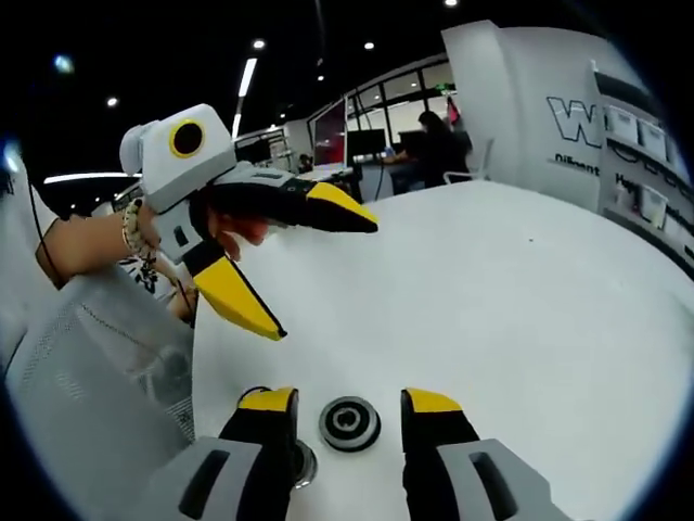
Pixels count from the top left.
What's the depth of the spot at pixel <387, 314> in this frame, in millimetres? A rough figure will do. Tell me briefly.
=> That's 258 mm.
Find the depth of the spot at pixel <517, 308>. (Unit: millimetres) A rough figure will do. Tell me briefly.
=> 220 mm from the camera.
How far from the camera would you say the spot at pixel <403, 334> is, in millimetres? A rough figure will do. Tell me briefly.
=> The spot at pixel <403, 334> sits about 227 mm away.
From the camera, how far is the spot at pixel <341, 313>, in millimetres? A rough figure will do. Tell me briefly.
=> 272 mm.
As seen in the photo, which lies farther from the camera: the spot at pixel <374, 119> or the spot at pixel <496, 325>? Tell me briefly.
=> The spot at pixel <374, 119>, it's more distant.
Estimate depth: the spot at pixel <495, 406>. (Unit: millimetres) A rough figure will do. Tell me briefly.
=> 136 mm, roughly.
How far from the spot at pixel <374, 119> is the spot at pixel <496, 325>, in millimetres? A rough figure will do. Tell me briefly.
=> About 4155 mm, straight-line.
